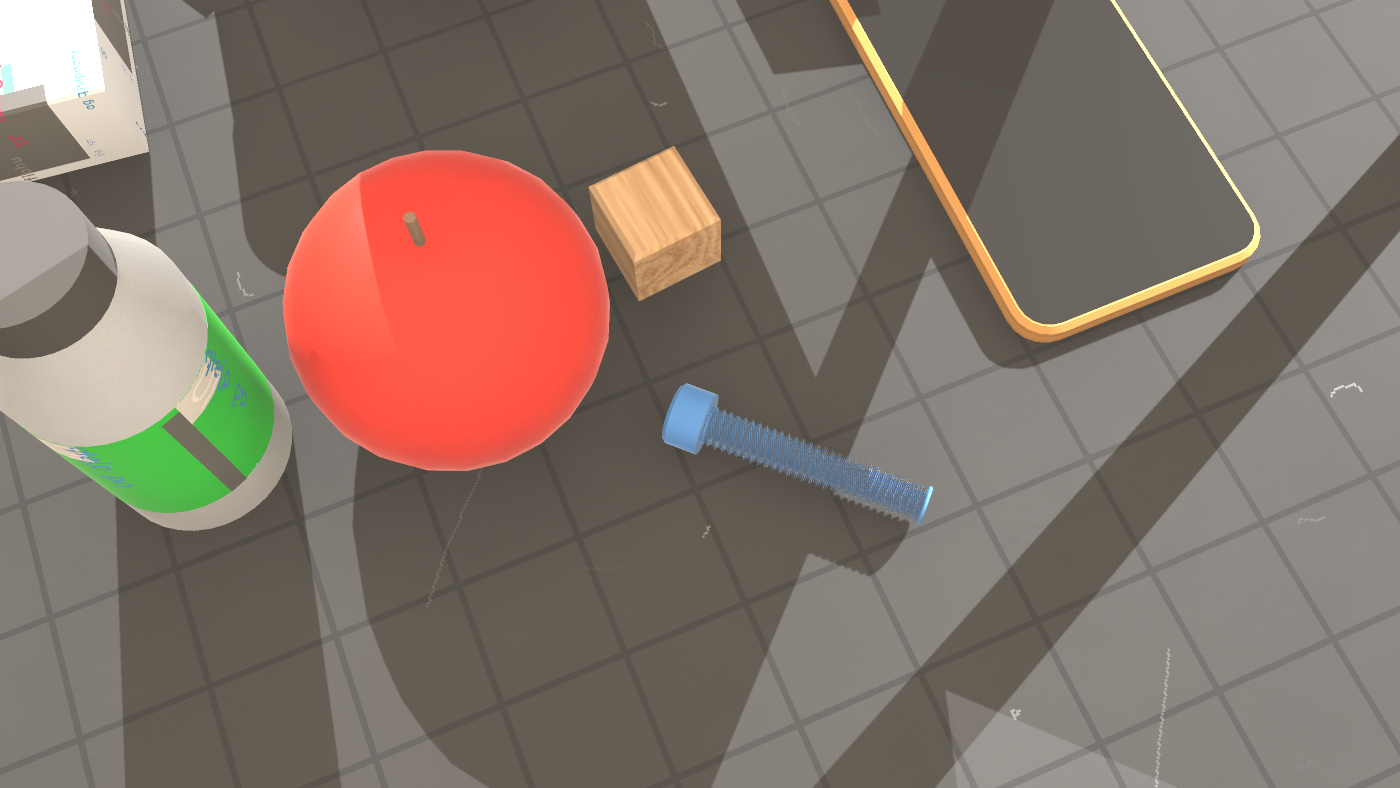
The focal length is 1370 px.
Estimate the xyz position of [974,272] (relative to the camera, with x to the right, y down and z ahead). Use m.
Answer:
(0.071, -0.032, 0.355)

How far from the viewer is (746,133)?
0.372 metres

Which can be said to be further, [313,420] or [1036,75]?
[1036,75]

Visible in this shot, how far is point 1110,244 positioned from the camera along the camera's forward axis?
348mm

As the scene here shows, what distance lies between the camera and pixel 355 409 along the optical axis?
291mm

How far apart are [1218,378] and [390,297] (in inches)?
8.04

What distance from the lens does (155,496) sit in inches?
12.06

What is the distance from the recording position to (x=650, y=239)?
0.333 m

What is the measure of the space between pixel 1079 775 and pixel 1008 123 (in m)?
0.167

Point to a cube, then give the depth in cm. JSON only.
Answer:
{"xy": [656, 223], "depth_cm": 33.4}

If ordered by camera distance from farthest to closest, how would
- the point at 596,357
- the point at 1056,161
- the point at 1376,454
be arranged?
1. the point at 1056,161
2. the point at 1376,454
3. the point at 596,357

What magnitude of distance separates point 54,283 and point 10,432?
11.8cm

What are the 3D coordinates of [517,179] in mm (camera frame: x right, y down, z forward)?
(-40, -47, 301)

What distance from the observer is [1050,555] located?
327 mm

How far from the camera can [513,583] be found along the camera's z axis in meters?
0.326

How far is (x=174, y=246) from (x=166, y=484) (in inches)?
3.41

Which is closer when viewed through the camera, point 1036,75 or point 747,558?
point 747,558

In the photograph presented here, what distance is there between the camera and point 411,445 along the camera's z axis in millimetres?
295
